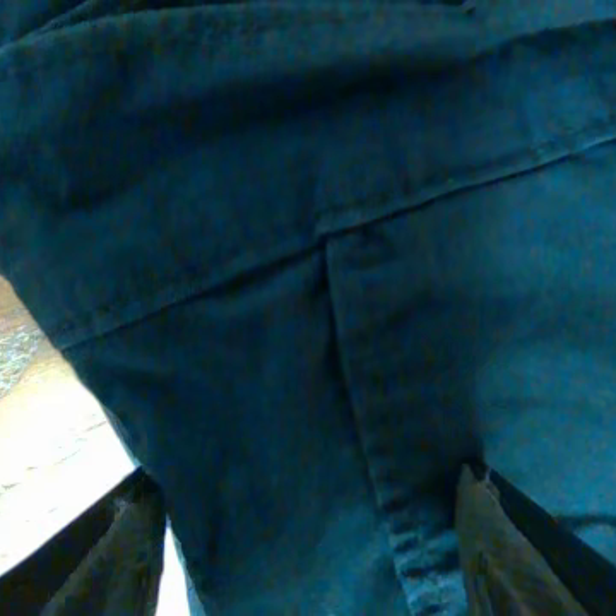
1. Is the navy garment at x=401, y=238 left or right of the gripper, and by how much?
Should be 1.4 centimeters right.
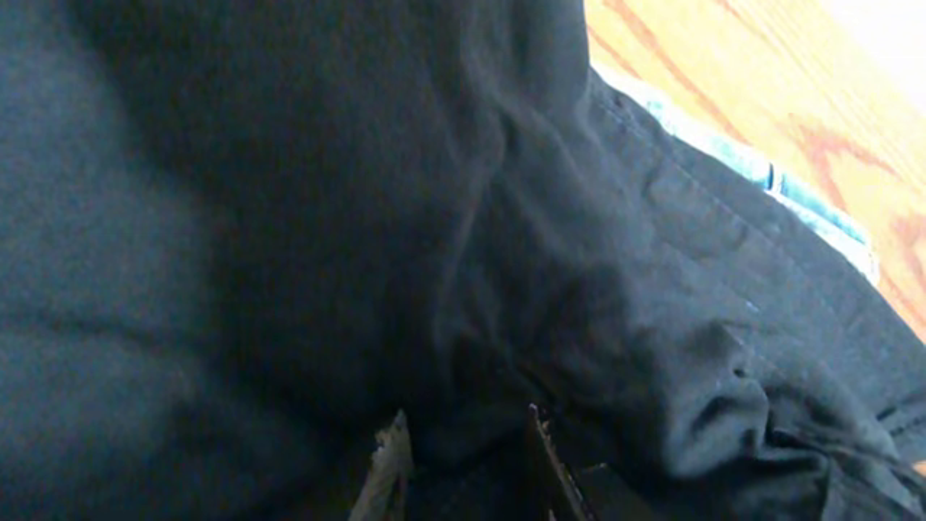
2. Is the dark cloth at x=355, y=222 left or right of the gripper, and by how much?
Should be 2.5 centimeters left.
